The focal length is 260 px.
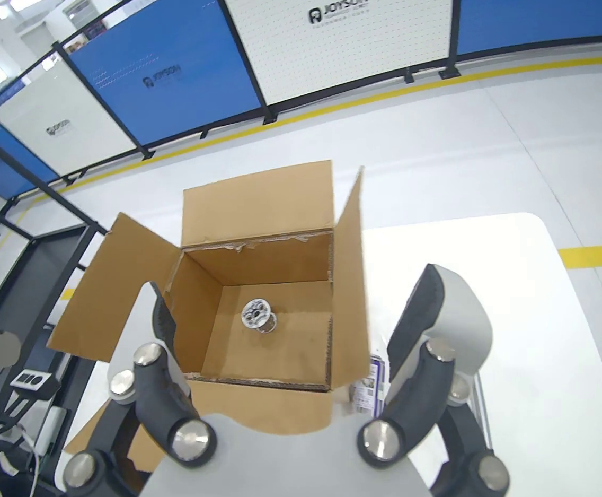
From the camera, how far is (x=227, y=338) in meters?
0.511

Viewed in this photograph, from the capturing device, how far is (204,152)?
2.364 meters

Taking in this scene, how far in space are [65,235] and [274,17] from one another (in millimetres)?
1984

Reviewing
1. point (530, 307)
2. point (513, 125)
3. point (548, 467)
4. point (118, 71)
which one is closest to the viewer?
point (548, 467)

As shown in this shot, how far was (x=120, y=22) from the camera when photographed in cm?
177.7

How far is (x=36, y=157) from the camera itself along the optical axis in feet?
9.111

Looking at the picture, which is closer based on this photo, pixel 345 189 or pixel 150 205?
pixel 345 189

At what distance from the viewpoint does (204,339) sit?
50.9 cm

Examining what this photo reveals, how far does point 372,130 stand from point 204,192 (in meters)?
1.658

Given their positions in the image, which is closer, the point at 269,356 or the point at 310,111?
the point at 269,356

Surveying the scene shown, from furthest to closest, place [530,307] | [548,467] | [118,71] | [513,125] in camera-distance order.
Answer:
[118,71]
[513,125]
[530,307]
[548,467]

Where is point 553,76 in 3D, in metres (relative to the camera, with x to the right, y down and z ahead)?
(1.741, -1.193, 1.618)

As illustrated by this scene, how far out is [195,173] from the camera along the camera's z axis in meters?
2.166

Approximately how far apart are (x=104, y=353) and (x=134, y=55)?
258.3 centimetres

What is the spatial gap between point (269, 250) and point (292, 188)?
117 millimetres

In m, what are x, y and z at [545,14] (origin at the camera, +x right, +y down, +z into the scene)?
(1.686, -1.621, 1.561)

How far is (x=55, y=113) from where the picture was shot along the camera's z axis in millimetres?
2355

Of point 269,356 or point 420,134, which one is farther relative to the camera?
point 420,134

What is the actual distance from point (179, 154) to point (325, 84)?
151.5 centimetres

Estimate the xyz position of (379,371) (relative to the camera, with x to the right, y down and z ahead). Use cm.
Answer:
(11.7, 18.9, 37.7)

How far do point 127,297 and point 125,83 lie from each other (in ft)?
8.654

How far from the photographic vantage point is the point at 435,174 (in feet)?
4.639

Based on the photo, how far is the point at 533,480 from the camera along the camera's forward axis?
28.4 cm
